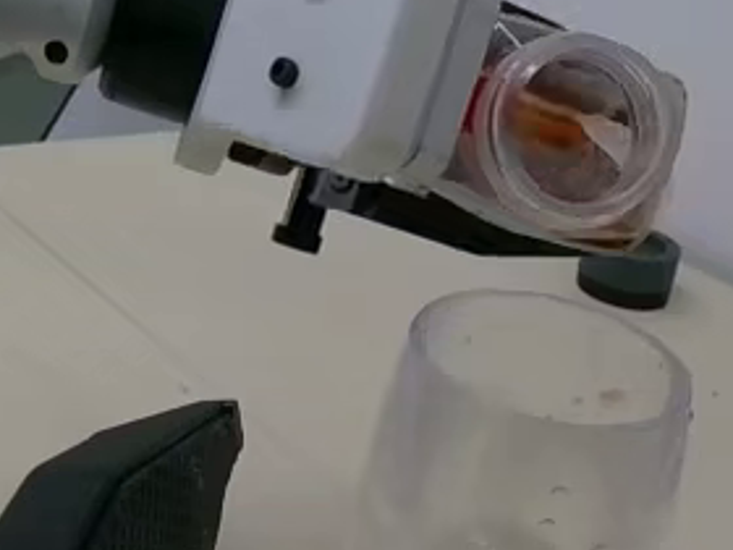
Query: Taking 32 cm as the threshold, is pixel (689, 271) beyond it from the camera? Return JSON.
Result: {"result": true}
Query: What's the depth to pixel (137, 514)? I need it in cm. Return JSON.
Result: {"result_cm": 7.6}
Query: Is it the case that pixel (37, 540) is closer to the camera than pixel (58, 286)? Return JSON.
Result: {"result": true}
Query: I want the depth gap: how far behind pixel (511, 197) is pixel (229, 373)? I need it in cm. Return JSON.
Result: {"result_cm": 29.7}
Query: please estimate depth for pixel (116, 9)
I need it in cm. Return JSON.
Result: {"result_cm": 22.7}
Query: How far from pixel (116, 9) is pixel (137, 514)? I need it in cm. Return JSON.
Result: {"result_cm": 17.1}
